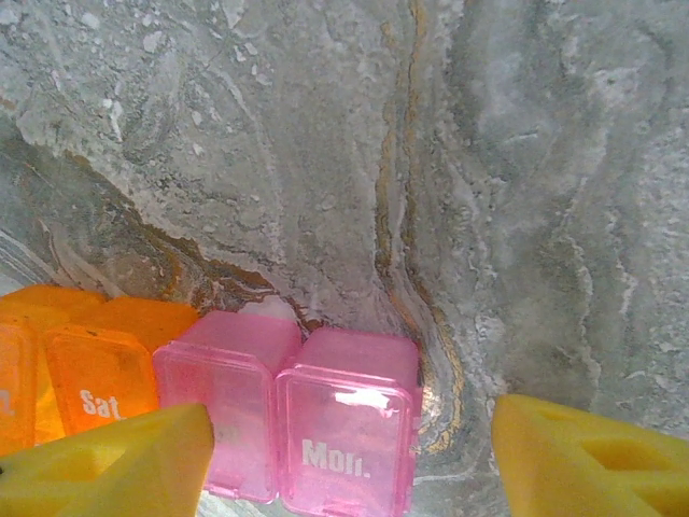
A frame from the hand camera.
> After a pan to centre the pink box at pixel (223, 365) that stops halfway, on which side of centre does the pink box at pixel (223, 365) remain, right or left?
left
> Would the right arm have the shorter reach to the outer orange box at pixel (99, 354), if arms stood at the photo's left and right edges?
no
